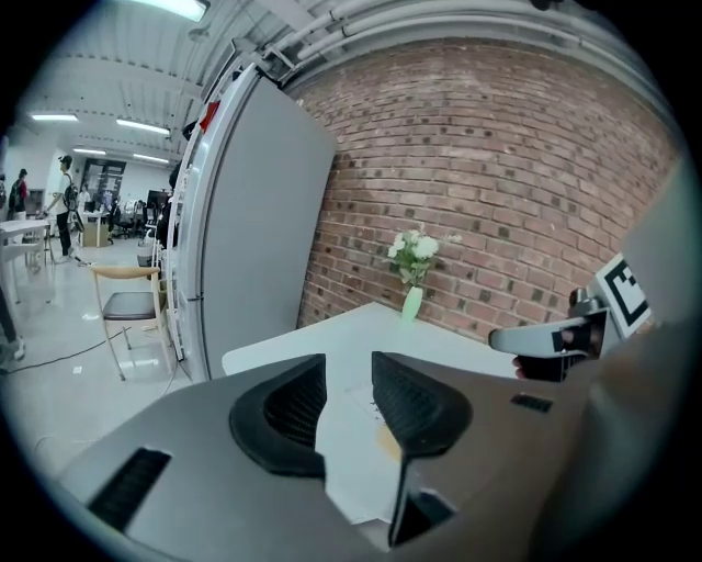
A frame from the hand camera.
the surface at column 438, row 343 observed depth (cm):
44.5
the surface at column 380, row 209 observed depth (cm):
69.3
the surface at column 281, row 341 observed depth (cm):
29.5
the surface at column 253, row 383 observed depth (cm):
5.6
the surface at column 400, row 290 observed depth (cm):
65.5
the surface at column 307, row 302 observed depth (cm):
93.5
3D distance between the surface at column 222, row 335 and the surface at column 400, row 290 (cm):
74.2
